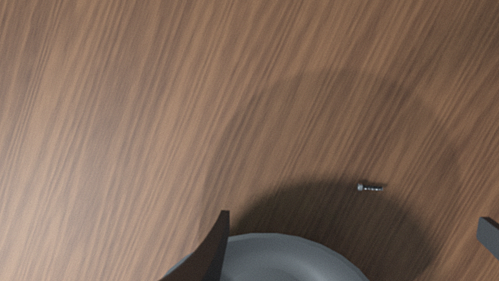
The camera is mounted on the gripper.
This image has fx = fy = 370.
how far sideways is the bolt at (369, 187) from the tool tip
Right 1.3 inches
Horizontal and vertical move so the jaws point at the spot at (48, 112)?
Left 7.4 inches; up 1.3 inches
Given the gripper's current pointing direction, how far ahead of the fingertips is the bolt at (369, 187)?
3.6 inches
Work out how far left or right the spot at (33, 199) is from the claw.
Left 8.1 inches
